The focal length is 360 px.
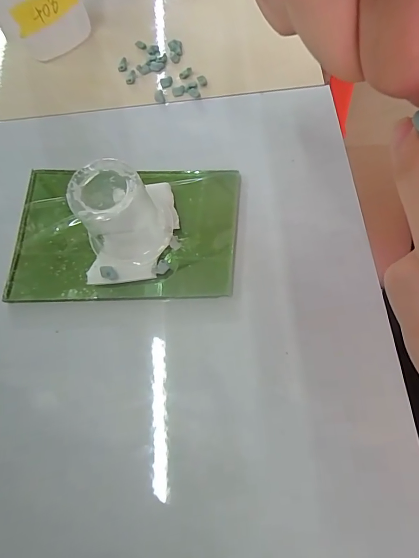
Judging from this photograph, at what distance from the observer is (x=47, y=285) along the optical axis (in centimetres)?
16.5

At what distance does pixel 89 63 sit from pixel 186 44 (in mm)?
59

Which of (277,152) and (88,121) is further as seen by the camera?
(88,121)

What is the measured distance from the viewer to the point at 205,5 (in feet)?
0.707

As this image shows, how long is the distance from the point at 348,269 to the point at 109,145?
0.137m

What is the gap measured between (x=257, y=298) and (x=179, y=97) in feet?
0.404

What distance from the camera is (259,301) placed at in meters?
0.155

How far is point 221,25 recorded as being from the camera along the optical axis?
0.210 meters

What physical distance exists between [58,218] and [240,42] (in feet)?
0.486

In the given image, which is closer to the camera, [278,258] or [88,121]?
[278,258]

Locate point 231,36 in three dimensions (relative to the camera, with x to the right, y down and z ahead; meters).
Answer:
(0.013, -0.147, 0.206)

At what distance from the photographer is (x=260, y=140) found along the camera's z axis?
0.180 metres

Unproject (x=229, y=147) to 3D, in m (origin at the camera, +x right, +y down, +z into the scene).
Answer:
(0.011, -0.069, 0.183)

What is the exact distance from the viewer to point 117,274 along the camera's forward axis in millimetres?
159

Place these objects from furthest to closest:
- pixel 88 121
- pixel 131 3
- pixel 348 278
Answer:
pixel 131 3 → pixel 88 121 → pixel 348 278

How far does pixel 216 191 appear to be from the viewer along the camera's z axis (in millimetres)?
170

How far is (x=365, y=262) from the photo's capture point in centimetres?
15.6

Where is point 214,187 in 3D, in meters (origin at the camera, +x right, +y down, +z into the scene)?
(0.003, -0.045, 0.171)

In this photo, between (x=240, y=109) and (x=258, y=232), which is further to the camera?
(x=240, y=109)

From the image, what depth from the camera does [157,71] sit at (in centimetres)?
20.1

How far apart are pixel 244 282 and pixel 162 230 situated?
1.74 inches

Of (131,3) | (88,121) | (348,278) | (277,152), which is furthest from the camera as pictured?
(131,3)

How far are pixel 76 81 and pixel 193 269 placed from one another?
0.142m
